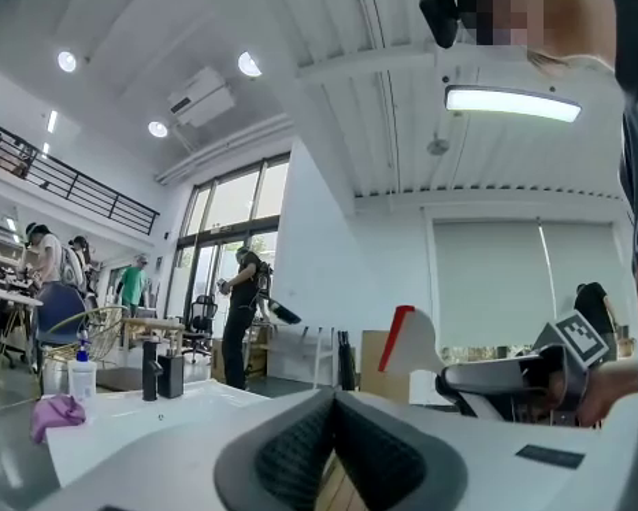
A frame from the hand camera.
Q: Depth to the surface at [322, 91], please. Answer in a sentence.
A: Its depth is about 1.54 m.
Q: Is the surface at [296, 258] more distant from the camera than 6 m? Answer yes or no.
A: No.
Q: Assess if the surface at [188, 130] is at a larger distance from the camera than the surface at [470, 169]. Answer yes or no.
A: Yes.
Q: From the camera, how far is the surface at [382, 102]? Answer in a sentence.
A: It's about 1.57 m away.
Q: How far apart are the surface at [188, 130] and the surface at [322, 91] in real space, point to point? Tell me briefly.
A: About 4.74 m.
